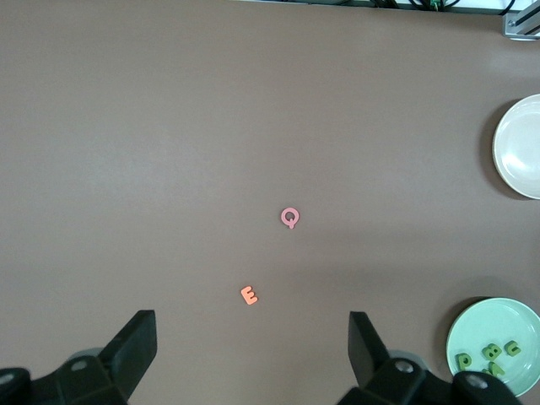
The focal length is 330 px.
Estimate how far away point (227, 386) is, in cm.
62.1
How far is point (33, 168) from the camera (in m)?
0.596
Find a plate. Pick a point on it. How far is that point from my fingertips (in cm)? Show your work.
Where the fingertips would meet: at (252, 329), depth ≈ 16.4 cm
Plate: at (516, 141), depth ≈ 62.5 cm
Forward = object depth − fingertip depth = 62.5 − 16.4 = 46.1 cm
Right of the fingertips ≈ 48.1 cm
Down from the fingertips ≈ -18.7 cm
Distance = √(forward² + right² + down²) = √(46.1² + 48.1² + (-18.7)²) = 69.2 cm
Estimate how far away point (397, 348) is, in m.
0.633
